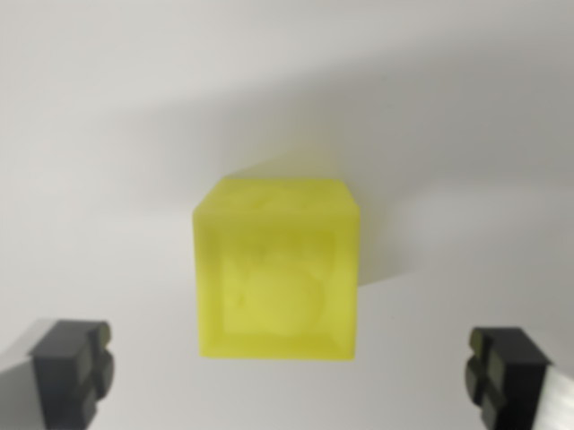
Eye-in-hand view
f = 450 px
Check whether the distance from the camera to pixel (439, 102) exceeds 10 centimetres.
yes
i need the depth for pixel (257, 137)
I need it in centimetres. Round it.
19
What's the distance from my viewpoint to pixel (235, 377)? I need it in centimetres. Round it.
22
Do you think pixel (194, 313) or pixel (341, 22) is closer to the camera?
pixel (341, 22)
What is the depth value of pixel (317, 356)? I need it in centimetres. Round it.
16
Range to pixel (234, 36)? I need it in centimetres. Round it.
18
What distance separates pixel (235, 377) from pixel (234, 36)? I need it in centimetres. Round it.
15
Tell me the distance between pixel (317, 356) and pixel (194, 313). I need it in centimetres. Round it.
7
